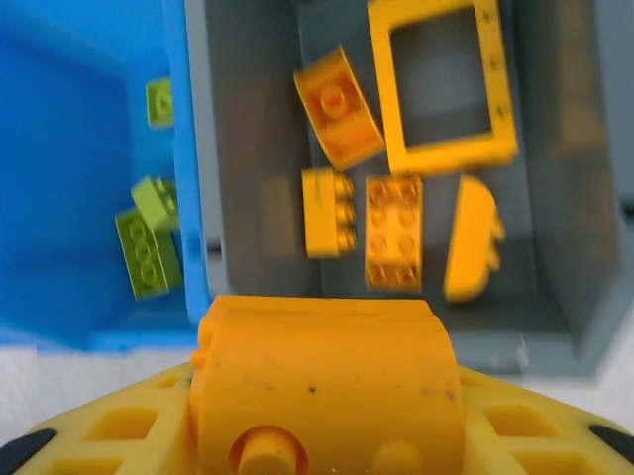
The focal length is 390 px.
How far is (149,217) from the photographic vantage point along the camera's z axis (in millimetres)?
269

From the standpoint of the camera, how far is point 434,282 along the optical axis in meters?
0.236

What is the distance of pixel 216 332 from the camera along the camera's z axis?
0.214 feet

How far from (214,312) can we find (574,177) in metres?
0.141

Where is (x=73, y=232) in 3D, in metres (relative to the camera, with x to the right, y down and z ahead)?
(-0.160, -0.005, 0.259)

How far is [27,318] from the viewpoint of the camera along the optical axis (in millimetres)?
226

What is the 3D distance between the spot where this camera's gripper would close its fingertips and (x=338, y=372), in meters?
0.036

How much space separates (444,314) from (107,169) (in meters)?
0.255

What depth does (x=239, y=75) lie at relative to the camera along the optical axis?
17.8 centimetres

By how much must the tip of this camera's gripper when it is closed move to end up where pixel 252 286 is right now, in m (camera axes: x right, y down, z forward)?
(-0.028, -0.014, 0.081)

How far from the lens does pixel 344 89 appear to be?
0.701 ft

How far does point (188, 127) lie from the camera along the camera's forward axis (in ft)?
0.538

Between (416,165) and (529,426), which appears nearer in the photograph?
(529,426)

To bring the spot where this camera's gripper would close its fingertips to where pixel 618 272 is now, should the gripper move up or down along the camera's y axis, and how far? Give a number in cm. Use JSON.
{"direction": "up", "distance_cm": 2.5}

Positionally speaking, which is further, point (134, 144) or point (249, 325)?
point (134, 144)

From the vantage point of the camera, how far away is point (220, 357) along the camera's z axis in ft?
0.202

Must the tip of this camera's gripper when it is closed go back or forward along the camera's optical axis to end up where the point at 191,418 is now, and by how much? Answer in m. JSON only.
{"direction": "back", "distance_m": 0.027}

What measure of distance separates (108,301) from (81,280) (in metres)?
0.026

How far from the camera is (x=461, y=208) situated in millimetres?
201

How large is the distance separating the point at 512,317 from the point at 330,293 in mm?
110

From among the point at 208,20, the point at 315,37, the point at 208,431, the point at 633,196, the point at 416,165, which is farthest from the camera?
the point at 315,37

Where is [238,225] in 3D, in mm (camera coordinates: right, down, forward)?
(-32, -6, 167)

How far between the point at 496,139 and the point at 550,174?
0.032m

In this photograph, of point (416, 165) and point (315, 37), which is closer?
point (416, 165)

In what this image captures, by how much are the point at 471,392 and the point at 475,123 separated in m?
0.192

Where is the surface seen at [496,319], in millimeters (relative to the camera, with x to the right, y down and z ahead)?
(91, 40, 191)

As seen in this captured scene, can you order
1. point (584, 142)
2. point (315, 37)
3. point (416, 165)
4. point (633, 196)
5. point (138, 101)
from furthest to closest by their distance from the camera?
point (138, 101) → point (315, 37) → point (416, 165) → point (584, 142) → point (633, 196)
